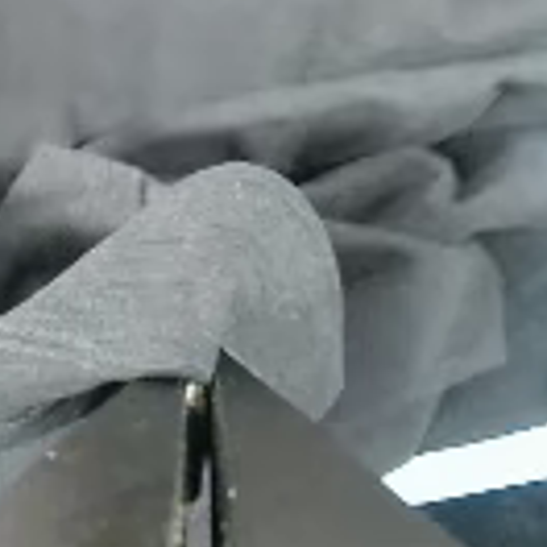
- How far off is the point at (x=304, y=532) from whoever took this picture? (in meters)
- The camera is 0.103 meters from the point at (x=304, y=532).
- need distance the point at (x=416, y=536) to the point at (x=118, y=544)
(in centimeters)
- 3.2 centimeters or so.
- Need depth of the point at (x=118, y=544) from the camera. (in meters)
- Somewhere near 0.099 meters.
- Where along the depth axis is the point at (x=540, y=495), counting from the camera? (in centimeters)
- 36.4 centimeters or so.
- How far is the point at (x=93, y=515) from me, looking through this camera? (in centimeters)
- The point at (x=93, y=515) sits about 10.4 centimeters away.
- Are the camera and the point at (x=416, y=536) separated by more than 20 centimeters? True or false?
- False.
